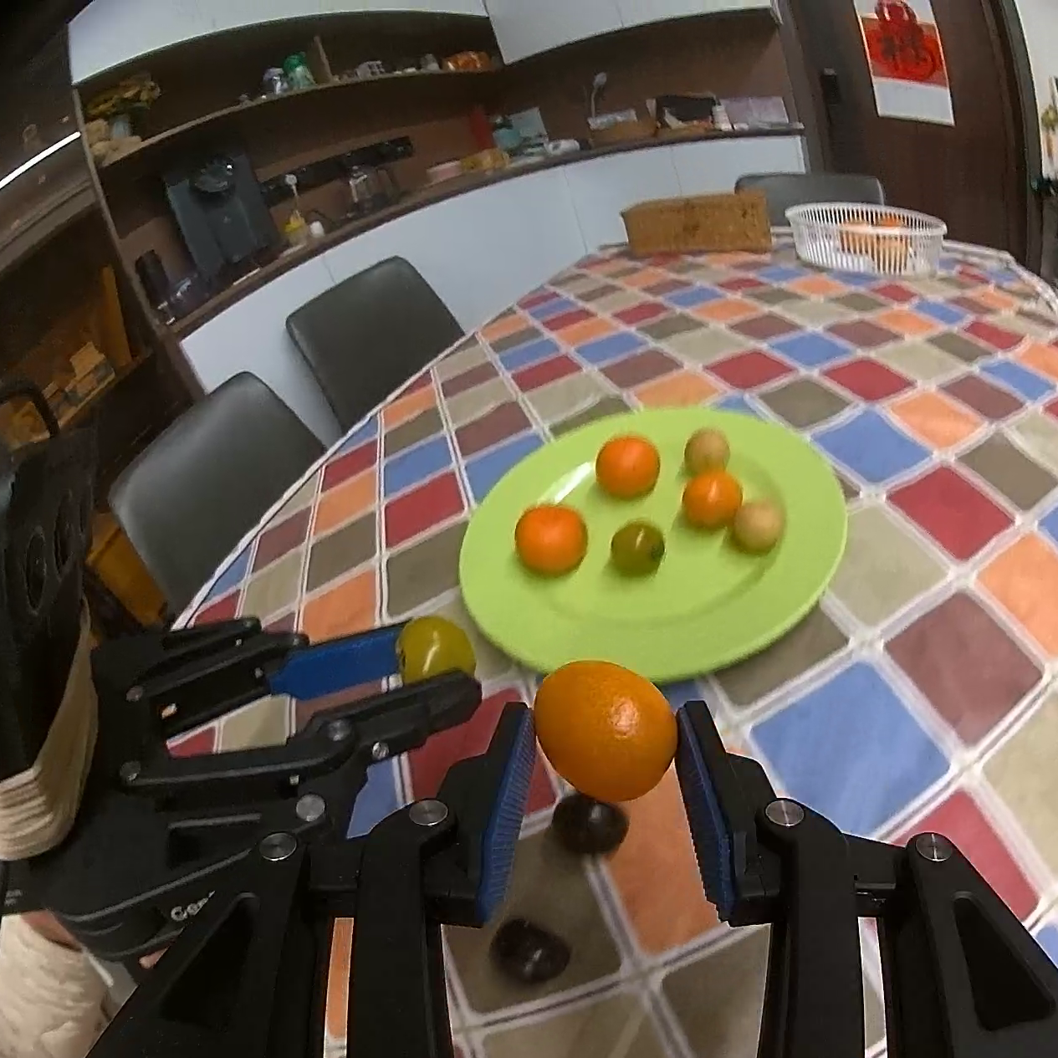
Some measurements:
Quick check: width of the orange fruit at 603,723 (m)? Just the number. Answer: 0.034
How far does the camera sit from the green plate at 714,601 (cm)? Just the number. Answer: 25.2
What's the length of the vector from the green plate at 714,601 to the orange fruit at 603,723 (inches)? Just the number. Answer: 6.2
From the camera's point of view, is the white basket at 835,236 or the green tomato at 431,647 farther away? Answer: white basket
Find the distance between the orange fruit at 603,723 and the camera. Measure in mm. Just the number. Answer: 107
